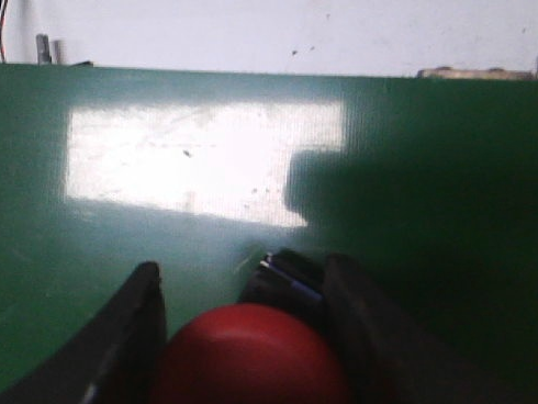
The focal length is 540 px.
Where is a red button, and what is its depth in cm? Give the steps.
Position in the image: (251, 370)
Endpoints: (158, 366), (340, 366)
Span in the image = 340 − 158 = 182 px
True span ≈ 3.2 cm
Depth = focal length × true span ÷ span in the image = 540 × 3.2 ÷ 182 = 9.5 cm
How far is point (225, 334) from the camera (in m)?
0.095
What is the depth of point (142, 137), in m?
0.184
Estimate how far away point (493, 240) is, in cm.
16.1
